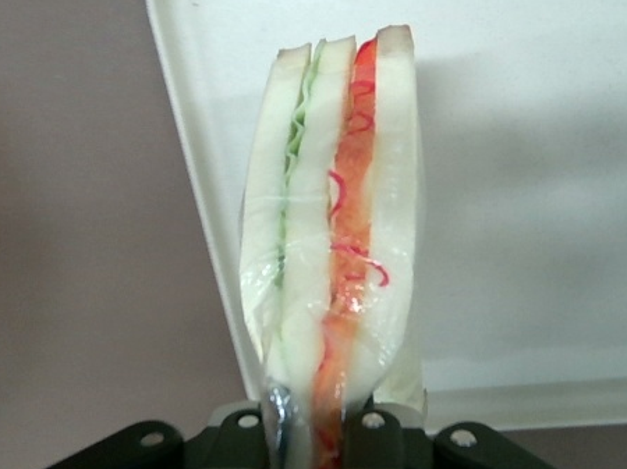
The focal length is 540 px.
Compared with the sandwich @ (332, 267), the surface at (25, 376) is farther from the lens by twenty-one centimetres.
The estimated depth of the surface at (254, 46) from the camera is twenty-five centimetres.
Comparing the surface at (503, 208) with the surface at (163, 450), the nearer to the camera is the surface at (163, 450).
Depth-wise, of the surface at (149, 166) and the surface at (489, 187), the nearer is the surface at (489, 187).
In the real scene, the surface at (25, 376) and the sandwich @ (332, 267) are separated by twenty-eight centimetres, point to point.
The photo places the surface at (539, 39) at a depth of twenty-two centimetres.
